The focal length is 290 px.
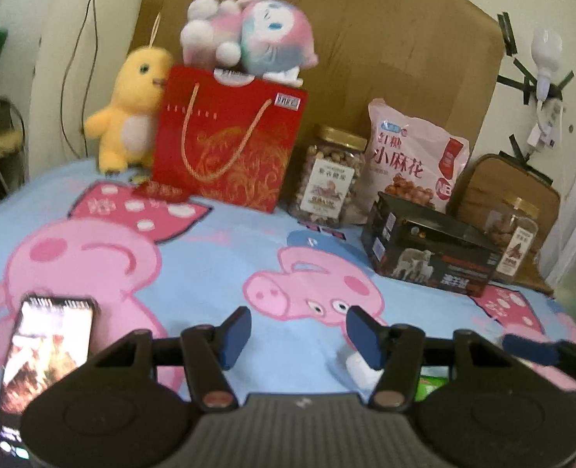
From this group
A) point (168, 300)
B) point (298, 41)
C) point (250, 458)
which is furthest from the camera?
point (298, 41)

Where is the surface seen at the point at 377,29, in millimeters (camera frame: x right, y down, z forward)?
(159, -382, 417)

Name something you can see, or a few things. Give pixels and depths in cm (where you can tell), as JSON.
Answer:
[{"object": "phone", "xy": [44, 351]}, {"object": "blue pig-print cloth", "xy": [226, 246], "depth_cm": 32.3}, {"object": "black box", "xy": [428, 246], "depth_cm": 34.3}, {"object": "brown cushion", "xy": [506, 192]}, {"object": "yellow plush chick", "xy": [129, 106], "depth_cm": 36.9}, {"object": "gold-lidded nut jar", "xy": [329, 176], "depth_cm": 42.7}]

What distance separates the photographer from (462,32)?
395 mm

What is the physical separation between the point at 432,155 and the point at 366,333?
1.584ft

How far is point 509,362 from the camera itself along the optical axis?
2.31 inches

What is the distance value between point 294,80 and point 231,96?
9.1 centimetres

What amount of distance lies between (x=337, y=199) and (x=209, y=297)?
0.890 ft

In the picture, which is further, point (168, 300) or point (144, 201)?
point (144, 201)

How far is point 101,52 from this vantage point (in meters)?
0.432

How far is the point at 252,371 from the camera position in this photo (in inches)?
7.39

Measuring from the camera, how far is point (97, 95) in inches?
18.71

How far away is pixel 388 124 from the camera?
463 mm

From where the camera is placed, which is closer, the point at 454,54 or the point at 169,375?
the point at 169,375

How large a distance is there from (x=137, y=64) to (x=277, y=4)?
0.236m

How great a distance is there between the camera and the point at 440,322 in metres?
0.297

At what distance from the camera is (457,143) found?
0.490 m

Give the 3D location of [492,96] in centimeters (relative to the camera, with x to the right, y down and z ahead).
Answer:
(43.4, -30.4, 45.3)
